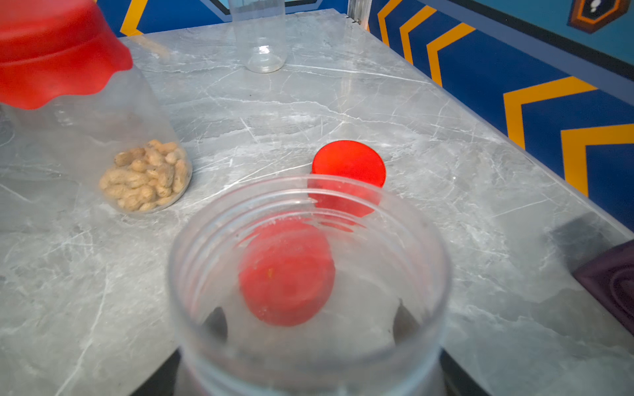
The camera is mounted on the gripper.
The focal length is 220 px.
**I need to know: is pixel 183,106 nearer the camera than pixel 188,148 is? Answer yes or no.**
No.

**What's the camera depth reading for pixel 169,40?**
404 mm.

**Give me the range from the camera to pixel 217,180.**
223 mm.

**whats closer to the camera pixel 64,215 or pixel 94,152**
Pixel 94,152.

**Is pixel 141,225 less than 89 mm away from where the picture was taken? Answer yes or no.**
No.

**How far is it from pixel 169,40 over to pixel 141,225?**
373 mm.

